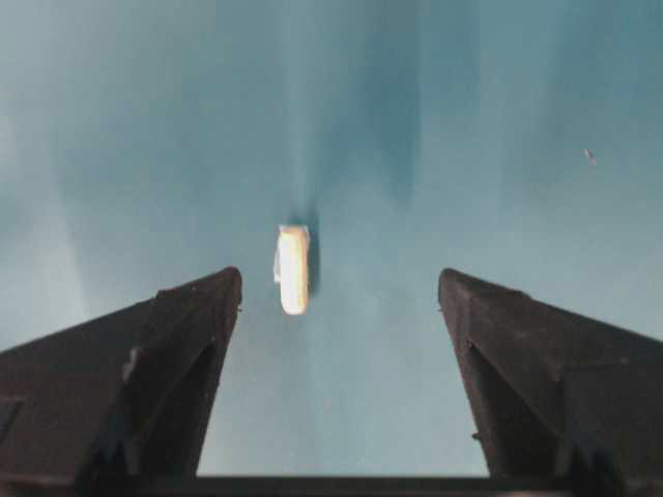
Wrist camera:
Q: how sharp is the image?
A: it's fairly soft and a bit blurry, especially around the dark parts near the bottom.
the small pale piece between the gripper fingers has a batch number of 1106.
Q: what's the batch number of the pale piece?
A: its batch number is 1106.
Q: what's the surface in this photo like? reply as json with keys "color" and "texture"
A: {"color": "blue-teal", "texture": "smooth"}
Q: depth of the cream-white rod at (294,269)
Report lengths in centimeters. No need to be exact. Don't use digits.
A: eighteen centimetres
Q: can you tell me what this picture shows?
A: a small cream-coloured stick-like piece lies on a plain bluish surface, with two dark gripper fingers reaching in from the bottom corners.
